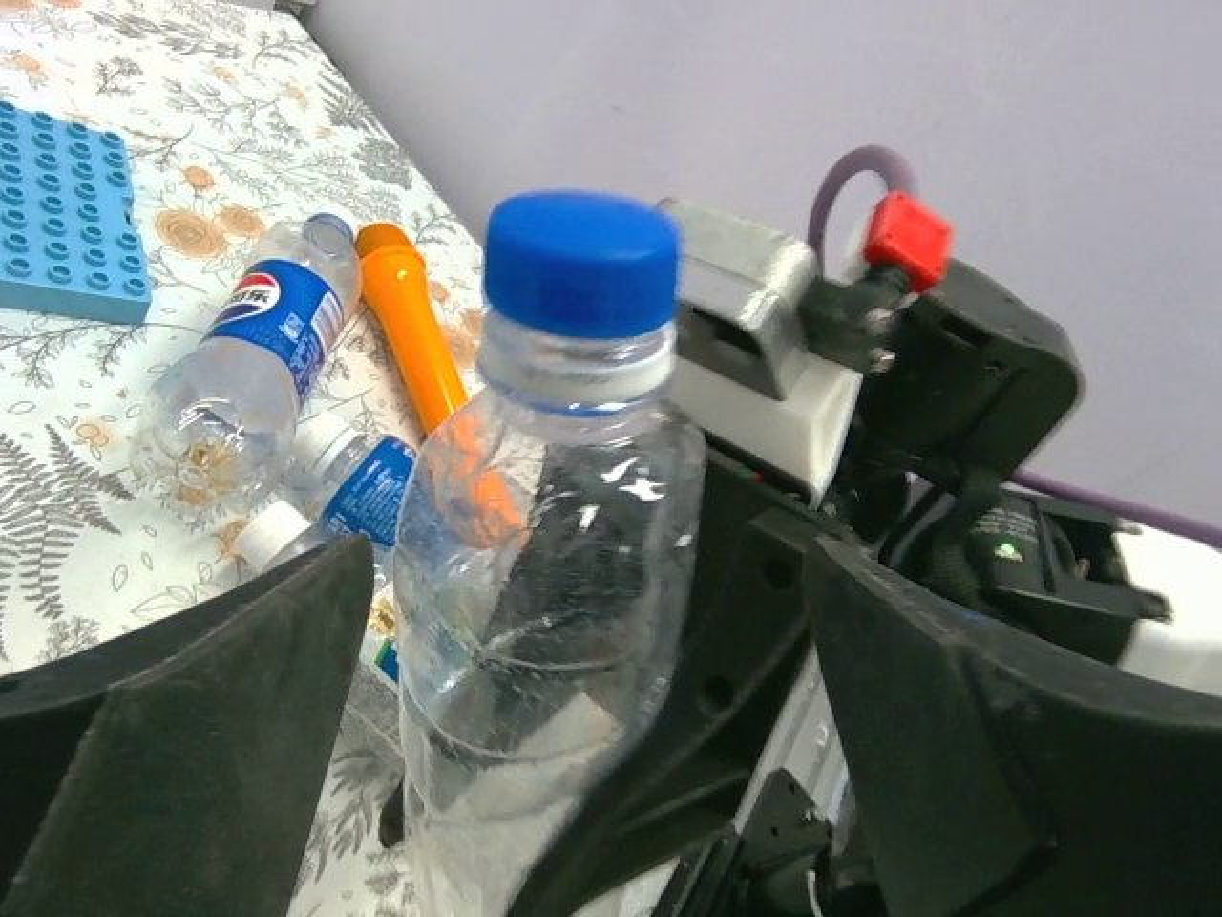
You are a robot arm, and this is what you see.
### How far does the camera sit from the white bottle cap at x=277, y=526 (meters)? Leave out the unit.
0.328

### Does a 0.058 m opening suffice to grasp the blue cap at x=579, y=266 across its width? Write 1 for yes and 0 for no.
1

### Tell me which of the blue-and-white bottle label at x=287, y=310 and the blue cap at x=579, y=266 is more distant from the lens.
blue-and-white bottle label

